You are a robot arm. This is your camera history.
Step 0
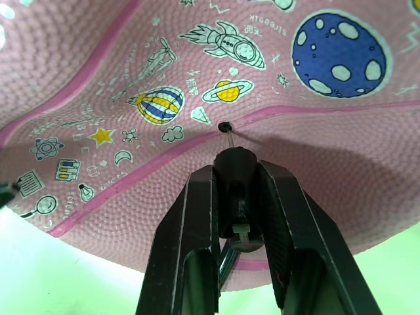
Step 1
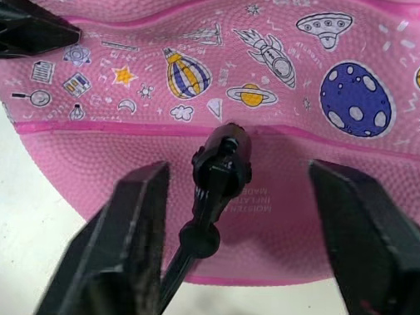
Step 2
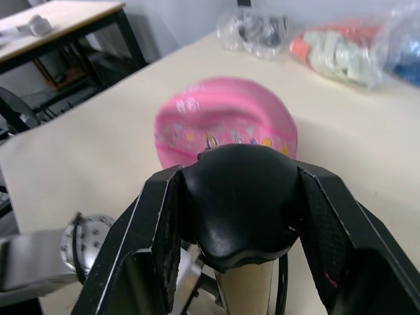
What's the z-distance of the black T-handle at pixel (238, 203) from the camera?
2.9 inches
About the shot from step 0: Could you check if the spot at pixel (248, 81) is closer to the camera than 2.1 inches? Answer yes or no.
no
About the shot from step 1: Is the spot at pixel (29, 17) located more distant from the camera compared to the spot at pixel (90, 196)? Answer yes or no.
no
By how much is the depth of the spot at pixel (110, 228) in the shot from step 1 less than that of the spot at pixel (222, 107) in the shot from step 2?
8.7 inches
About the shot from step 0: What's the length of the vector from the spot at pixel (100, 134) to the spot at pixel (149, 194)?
1.4 inches
